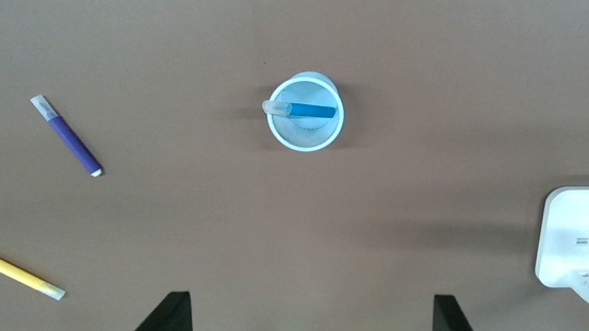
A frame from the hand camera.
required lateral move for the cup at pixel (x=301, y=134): Left.
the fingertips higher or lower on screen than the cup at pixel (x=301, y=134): Lower.
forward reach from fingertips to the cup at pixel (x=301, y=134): 39.7 centimetres.
